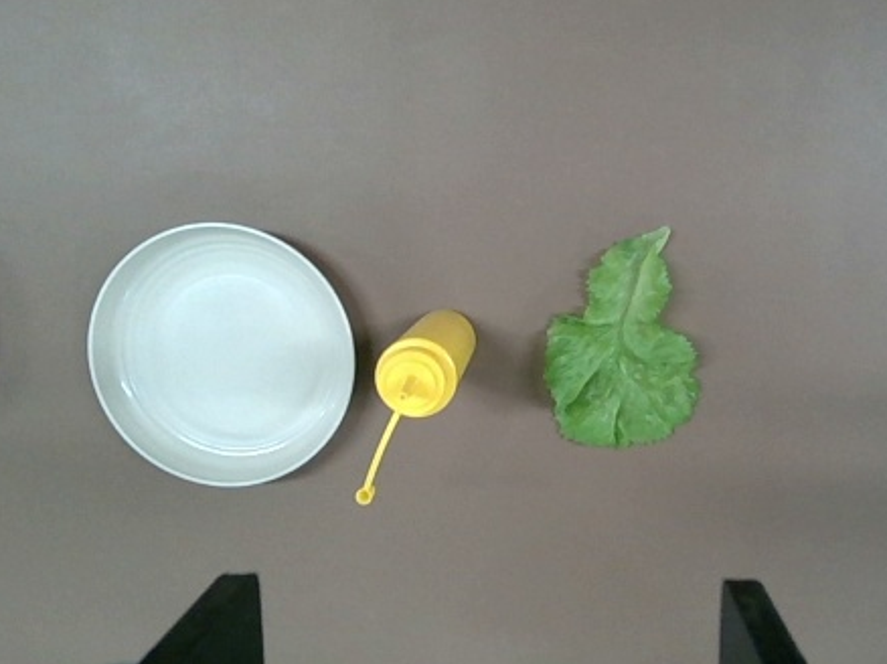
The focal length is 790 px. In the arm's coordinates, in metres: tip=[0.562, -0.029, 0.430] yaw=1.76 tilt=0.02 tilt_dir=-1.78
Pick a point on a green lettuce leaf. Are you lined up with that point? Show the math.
Green lettuce leaf: pixel (624, 353)
Spot straight below the gripper: (542, 330)
Error right in the picture ≈ 0.060 m
Error up in the picture ≈ -0.016 m
Picture right, in the arm's axes = (cos(yaw), sin(yaw)) = (cos(1.76), sin(1.76)) = (-0.188, 0.982)
Picture up, in the arm's axes = (-sin(yaw), cos(yaw)) = (-0.982, -0.188)
Move = error right × picture right + error up × picture up = 0.060 × (-0.188, 0.982) + (-0.016) × (-0.982, -0.188) = (0.004, 0.062) m
New position = tip + move = (0.562, -0.029) + (0.004, 0.062) = (0.566, 0.033) m
Distance to move = √(0.004² + 0.062²) = 0.062 m
Lined up (within 0.02 m)? 0.062 ≥ 0.02, so no
